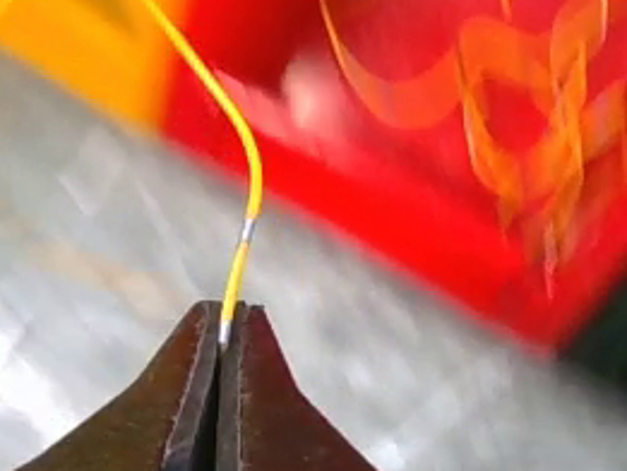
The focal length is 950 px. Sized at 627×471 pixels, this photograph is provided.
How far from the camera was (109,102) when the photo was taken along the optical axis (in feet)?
0.842

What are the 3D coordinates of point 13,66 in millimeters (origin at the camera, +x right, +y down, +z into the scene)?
(-94, -53, 289)

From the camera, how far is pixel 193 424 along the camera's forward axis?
9.4cm

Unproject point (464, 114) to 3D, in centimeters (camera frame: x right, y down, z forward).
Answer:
(4.4, -3.5, 27.7)

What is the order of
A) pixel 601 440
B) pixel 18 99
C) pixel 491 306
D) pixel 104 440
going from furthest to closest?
1. pixel 18 99
2. pixel 601 440
3. pixel 491 306
4. pixel 104 440

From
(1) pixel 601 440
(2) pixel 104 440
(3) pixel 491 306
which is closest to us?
(2) pixel 104 440

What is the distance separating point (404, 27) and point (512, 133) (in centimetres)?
4.5

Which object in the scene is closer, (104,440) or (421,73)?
(104,440)

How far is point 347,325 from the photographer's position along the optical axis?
10.84 inches

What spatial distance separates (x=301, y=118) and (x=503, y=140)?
0.069 meters

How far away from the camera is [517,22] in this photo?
0.913ft

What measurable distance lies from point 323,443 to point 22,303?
211mm

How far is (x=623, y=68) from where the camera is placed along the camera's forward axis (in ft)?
0.899

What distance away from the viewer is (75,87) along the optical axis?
10.23 inches

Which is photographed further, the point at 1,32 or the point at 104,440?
the point at 1,32

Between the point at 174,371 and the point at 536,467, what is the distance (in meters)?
0.182

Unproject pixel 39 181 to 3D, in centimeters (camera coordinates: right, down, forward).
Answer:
(-8.4, -1.7, 28.5)

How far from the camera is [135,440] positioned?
0.089 meters

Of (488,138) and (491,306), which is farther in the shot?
(488,138)

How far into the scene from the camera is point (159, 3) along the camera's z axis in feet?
0.735

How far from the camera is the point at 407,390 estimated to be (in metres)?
0.273

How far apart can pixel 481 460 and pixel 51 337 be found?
13.0 cm
